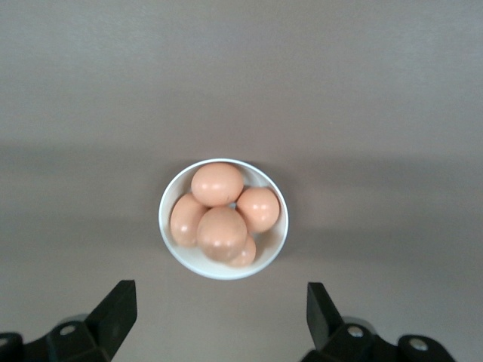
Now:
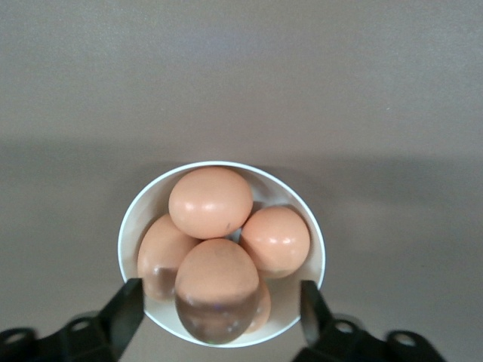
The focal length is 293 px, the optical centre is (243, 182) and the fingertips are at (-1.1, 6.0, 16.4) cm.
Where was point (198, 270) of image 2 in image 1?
[210, 223]
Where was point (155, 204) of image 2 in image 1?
[181, 187]
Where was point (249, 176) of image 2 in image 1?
[241, 168]
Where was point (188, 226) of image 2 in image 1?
[203, 198]
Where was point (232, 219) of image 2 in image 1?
[230, 194]
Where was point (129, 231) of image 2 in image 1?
[165, 204]
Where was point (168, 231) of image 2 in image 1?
[190, 203]
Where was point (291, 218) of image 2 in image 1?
[267, 194]
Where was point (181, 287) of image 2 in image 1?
[201, 233]
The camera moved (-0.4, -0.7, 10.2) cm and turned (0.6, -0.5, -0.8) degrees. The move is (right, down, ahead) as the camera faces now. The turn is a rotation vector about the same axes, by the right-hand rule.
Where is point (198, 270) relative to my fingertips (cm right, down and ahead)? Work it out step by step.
Match in image 1: (210, 223)
Lens distortion: small
With the camera's turn undone = (210, 223) rotated by (-0.6, 0.5, 0.8) degrees = (212, 226)
Parallax in y = 226 - 270 = -44 px
Pixels from centre = 226 - 182 = 44 px
Depth = (focal length × move down - pixels from centre × move ahead) / parallax = (293 × (-0.7) - 44 × 10.2) / (-44) = (-205.1 - 448.8) / (-44) = -653.9 / (-44) = 14.9 cm
Right of the camera = (x - centre x) × depth / focal length = (198 - 243) × 14.9 / 293 = -2.3 cm
Down from the camera = (y - centre y) × depth / focal length = (270 - 182) × 14.9 / 293 = 4.5 cm
Offset = (right, down, depth) - fingertips = (-2.3, 4.5, 14.9) - (-1.1, 6.0, 16.4) = (-1.2, -1.5, -1.5) cm
Between the fingers? maybe
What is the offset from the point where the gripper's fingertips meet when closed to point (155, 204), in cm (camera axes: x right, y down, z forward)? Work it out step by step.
Match in image 1: (181, 187)
Lens distortion: small
With the camera's turn undone = (181, 187) rotated by (-0.6, 0.5, 0.8) degrees = (184, 189)
Parallax in x = 184 - 155 = 29 px
Pixels from centre = 184 - 243 = -59 px
Depth = (focal length × move right - pixels from centre × move ahead) / parallax = (293 × (-0.4) - (-59) × 10.2) / 29 = (-117.2 - (-601.8)) / 29 = 484.6 / 29 = 16.7 cm
Right of the camera = (x - centre x) × depth / focal length = (155 - 243) × 16.7 / 293 = -5.0 cm
Down from the camera = (y - centre y) × depth / focal length = (204 - 182) × 16.7 / 293 = 1.3 cm
Offset = (right, down, depth) - fingertips = (-5.0, 1.3, 16.7) - (-1.1, 6.0, 16.4) = (-3.9, -4.7, 0.3) cm
Between the fingers? no
